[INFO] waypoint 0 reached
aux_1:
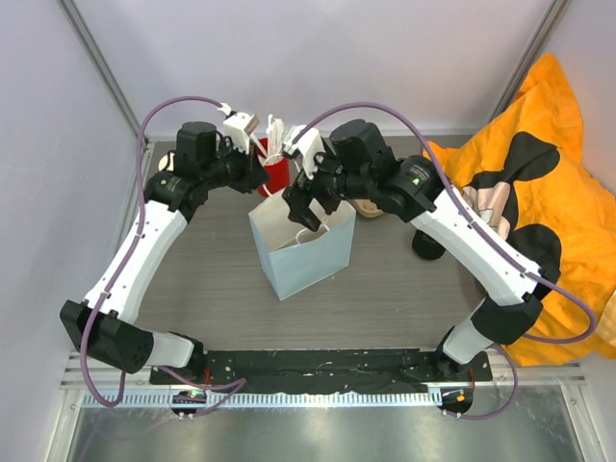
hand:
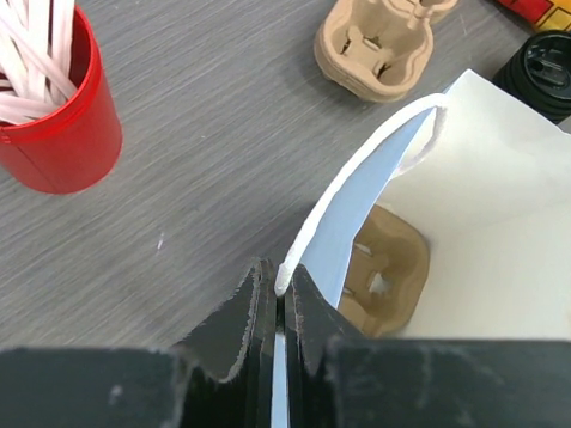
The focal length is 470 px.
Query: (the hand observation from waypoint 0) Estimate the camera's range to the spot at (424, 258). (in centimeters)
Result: 42.9 centimetres
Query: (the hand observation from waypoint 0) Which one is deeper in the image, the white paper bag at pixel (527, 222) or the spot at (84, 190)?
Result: the spot at (84, 190)
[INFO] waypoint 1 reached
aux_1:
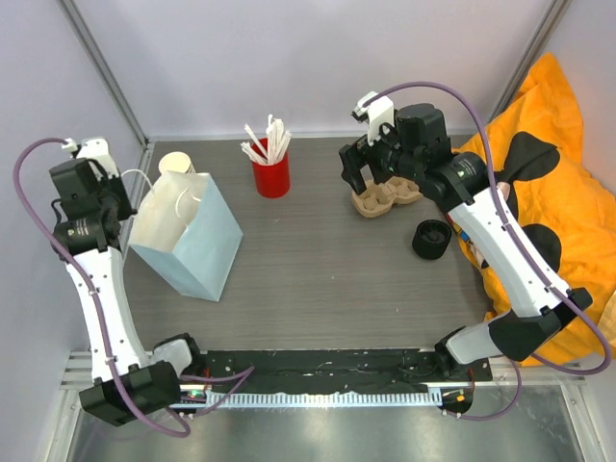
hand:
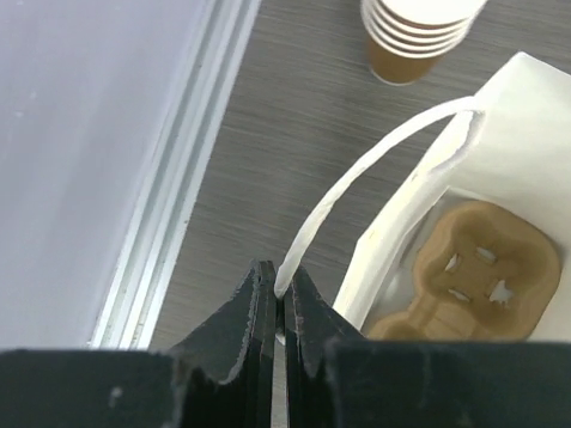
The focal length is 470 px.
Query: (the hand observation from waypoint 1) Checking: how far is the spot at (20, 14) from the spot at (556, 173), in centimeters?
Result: 31.7 centimetres
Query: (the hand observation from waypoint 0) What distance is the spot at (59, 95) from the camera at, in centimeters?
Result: 33.8 centimetres
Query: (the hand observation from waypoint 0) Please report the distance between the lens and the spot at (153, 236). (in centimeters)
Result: 42.7 centimetres
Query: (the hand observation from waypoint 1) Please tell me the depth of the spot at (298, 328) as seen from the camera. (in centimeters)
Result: 8.9 centimetres
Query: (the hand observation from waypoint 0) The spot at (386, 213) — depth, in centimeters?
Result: 43.3 centimetres
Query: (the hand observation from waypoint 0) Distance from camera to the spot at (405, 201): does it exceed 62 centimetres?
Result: no
